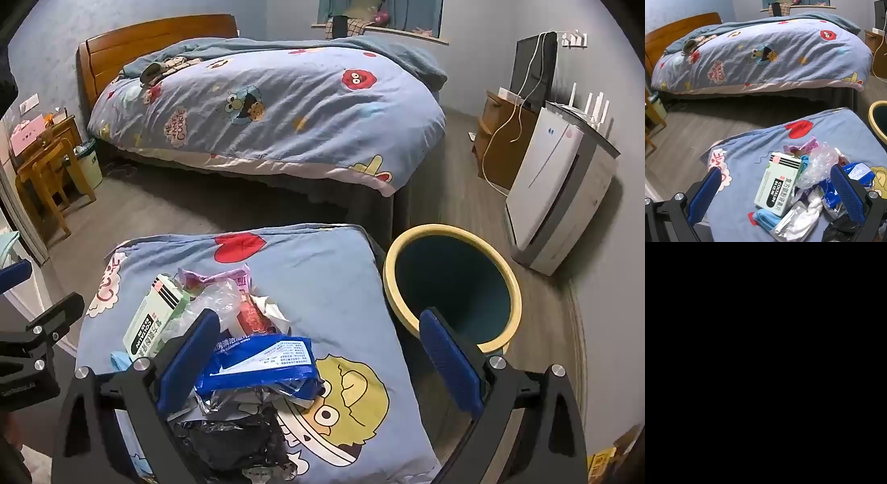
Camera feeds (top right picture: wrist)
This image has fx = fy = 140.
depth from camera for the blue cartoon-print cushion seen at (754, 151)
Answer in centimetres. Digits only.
38.7

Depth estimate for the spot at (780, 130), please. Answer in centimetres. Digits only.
41.3

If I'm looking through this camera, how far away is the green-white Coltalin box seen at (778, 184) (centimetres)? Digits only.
26.0

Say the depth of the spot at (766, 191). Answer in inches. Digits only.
10.4

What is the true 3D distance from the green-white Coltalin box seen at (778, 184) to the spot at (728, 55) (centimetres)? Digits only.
72.0

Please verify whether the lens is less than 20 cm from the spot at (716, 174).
Yes.

